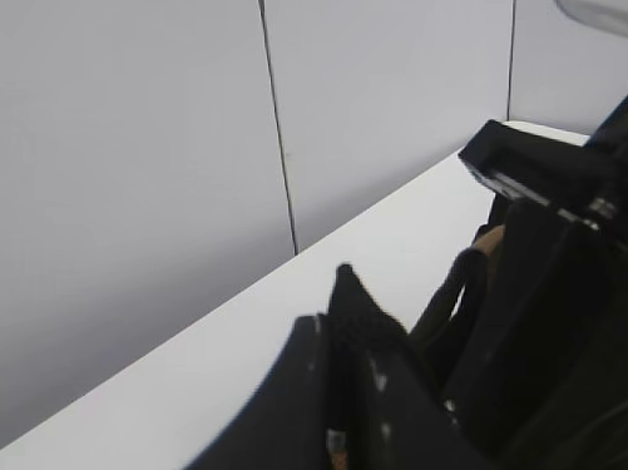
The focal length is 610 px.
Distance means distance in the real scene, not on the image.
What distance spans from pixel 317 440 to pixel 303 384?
0.045ft

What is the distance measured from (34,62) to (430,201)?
0.410 m

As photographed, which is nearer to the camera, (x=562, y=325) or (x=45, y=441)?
(x=562, y=325)

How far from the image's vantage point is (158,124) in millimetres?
519

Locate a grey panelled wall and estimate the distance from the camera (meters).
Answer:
(113,103), 0.486 meters

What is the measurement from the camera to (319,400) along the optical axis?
88 millimetres

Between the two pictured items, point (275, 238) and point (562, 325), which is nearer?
point (562, 325)

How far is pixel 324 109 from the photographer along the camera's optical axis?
0.636 metres

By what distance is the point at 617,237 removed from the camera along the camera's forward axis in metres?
0.144

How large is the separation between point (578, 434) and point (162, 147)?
0.445 metres

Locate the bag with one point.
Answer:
(357, 303)

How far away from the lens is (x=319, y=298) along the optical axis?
0.560 m

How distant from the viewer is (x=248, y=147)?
1.943 feet

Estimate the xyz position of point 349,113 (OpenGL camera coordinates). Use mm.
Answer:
(38, 132, -661)

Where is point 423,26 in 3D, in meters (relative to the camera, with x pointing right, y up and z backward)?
(0.125, 0.238, -0.689)

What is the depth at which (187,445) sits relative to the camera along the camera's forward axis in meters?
0.451

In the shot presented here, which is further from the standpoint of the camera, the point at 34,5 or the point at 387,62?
the point at 387,62

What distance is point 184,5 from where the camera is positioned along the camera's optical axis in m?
0.493

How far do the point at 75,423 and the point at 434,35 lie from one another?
540mm
